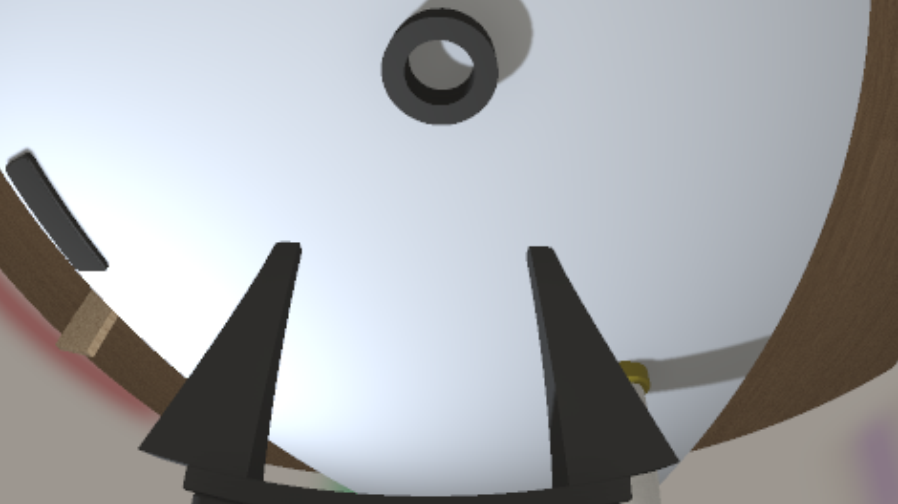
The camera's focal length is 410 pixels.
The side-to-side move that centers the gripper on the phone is thirty-six centimetres to the left.
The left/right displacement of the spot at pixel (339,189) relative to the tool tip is five centimetres to the left.
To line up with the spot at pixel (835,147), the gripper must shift right.
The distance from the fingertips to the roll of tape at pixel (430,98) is ten centimetres.
